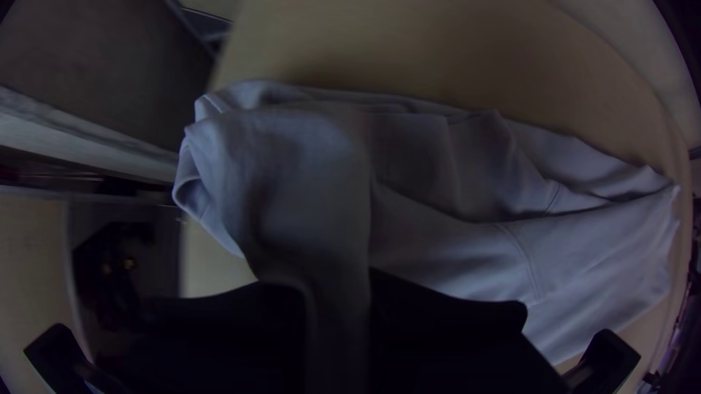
Determine whether the t-shirt at pixel 437,226 is located at a distance greater than 50 millimeters from the camera.
Answer: Yes.
Determine whether the spot at 266,37 is located at a distance greater than 99 millimeters from the camera.
Answer: Yes.
Determine whether the spot at 386,205 is located at a distance greater than 60 millimeters from the camera.
Answer: Yes.
Determine whether the spot at 228,55 is located at a distance greater than 400 millimeters from the camera.
Answer: No.
Determine whether the spot at 526,198 is located at a distance greater than 70 millimeters from the camera.
Answer: Yes.
Determine whether the spot at 298,23 is located at a distance greater than 100 millimeters from the camera.
Answer: Yes.
